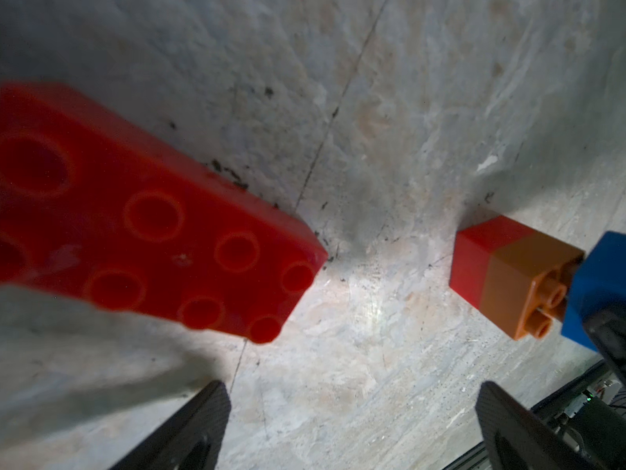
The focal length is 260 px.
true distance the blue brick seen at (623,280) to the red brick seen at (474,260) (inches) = 1.9
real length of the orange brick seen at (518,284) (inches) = 1.8
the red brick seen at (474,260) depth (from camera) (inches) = 4.8
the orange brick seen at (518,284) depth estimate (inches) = 4.2
